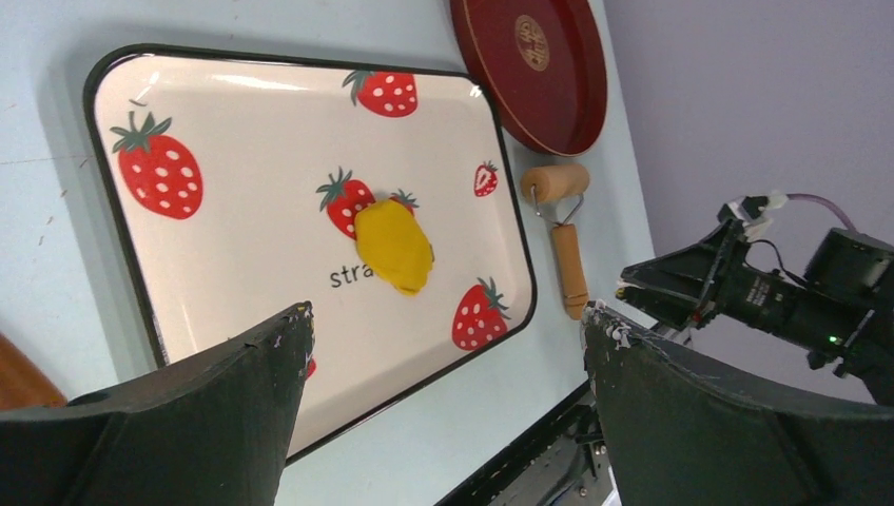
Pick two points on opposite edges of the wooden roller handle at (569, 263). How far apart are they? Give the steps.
Real span ≈ 11.4 cm
Edge pixels: (563, 226), (579, 318)
Span in pixels = √((579 − 563)² + (318 − 226)²) = 93 px
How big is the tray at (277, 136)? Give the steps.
Real span ≈ 26.9 cm
Edge pixels: (274, 57), (374, 412)
Span in pixels = √((374 − 274)² + (412 − 57)²) = 369 px
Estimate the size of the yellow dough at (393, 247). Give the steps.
Real span ≈ 8.4 cm
Edge pixels: (368, 207), (420, 290)
Span in pixels = √((420 − 368)² + (290 − 207)²) = 98 px
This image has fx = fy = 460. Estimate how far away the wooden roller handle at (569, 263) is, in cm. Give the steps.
Distance from the camera = focal length × real span / span in pixels = 460 × 11.4 / 93 = 56.4 cm
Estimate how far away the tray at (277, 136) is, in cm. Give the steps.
Distance from the camera = focal length × real span / span in pixels = 460 × 26.9 / 369 = 33.5 cm
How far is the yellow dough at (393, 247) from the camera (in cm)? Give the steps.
Distance from the camera = focal length × real span / span in pixels = 460 × 8.4 / 98 = 39.4 cm
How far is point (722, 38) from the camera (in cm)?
70.2
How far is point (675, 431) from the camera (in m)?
0.09
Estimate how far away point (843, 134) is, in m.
0.63
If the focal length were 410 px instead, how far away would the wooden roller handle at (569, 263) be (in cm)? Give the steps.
Distance from the camera = focal length × real span / span in pixels = 410 × 11.4 / 93 = 50.3 cm
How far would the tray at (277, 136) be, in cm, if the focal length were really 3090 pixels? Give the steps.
Distance from the camera = focal length × real span / span in pixels = 3090 × 26.9 / 369 = 225.3 cm
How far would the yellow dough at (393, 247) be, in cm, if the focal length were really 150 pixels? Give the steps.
Distance from the camera = focal length × real span / span in pixels = 150 × 8.4 / 98 = 12.9 cm
